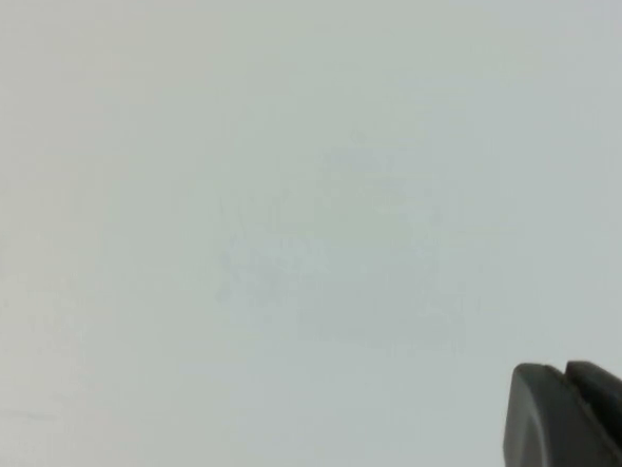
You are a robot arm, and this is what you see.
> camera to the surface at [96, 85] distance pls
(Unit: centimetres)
33.1 centimetres
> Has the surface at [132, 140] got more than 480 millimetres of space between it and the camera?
nope
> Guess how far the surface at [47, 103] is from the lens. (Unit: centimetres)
33.0 centimetres
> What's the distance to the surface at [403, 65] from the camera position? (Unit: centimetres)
33.1 centimetres
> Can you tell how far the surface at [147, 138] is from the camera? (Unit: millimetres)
328 millimetres
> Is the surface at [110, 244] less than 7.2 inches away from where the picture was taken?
nope
